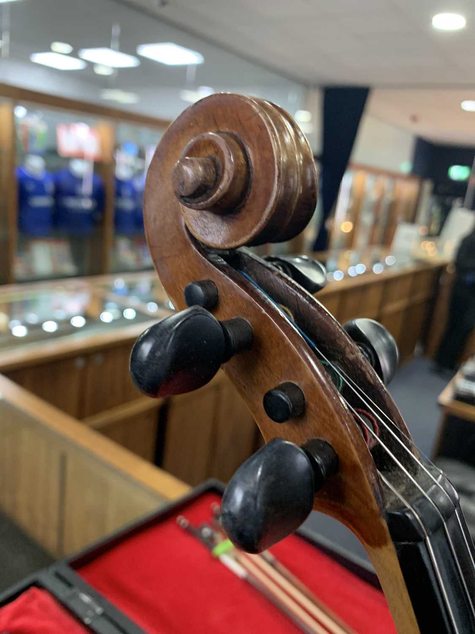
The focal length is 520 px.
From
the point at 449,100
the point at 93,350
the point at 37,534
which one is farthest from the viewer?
the point at 449,100

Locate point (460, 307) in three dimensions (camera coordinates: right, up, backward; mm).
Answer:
(2403, 102, -5602)

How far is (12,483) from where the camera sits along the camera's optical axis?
5.53 ft

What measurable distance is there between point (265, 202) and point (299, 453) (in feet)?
0.82

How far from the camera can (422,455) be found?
0.62 m

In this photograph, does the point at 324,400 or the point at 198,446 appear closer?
the point at 324,400

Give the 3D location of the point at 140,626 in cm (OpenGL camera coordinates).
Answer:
(-15, -47, -79)

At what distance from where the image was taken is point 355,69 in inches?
185

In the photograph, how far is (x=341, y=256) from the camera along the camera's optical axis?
21.0 feet

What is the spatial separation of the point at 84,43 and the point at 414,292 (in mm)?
4245

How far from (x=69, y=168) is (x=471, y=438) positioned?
10.9 ft

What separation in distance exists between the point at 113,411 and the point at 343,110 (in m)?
4.57

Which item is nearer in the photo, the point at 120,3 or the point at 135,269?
the point at 120,3

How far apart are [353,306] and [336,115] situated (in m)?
2.32

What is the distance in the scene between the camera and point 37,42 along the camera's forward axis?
332cm

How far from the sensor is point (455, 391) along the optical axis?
2883 mm

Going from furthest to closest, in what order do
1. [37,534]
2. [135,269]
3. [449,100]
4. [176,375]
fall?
[449,100] > [135,269] > [37,534] > [176,375]

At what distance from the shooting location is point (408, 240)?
23.2ft

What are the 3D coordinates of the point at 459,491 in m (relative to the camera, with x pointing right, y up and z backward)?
(1.02, -0.80, -2.40)

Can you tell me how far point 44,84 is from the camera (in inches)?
132

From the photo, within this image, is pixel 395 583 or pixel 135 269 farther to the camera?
pixel 135 269

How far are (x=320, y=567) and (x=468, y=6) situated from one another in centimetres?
310

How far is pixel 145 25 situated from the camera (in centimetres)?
374
